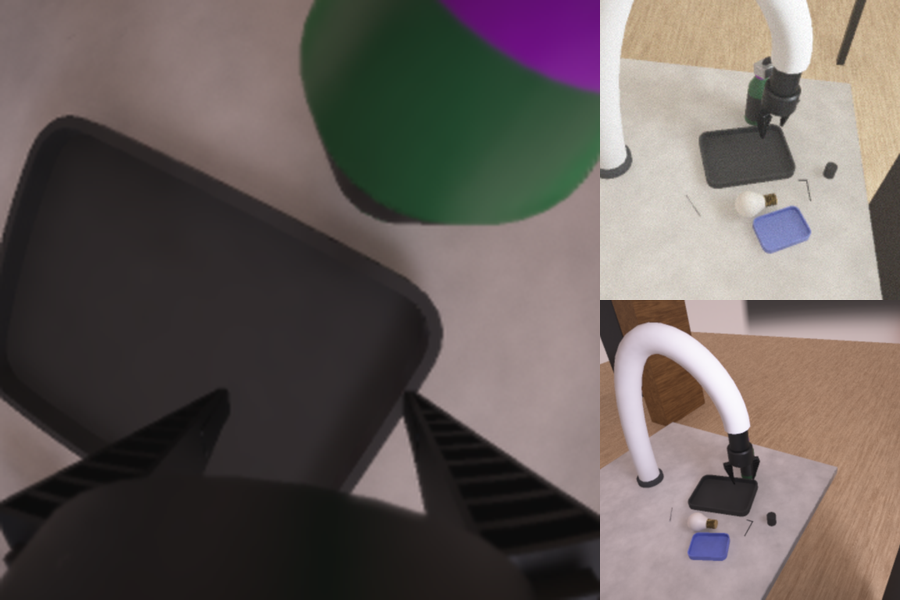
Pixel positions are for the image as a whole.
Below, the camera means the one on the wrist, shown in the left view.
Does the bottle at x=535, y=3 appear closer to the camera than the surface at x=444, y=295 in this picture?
yes
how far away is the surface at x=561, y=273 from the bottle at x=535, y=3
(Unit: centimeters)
roughly 17 cm
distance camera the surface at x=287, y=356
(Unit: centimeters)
roughly 17 cm
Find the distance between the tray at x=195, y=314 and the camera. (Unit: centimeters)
roughly 17 cm
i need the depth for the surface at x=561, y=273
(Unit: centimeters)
roughly 15 cm
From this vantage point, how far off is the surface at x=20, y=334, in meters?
roughly 0.19 m
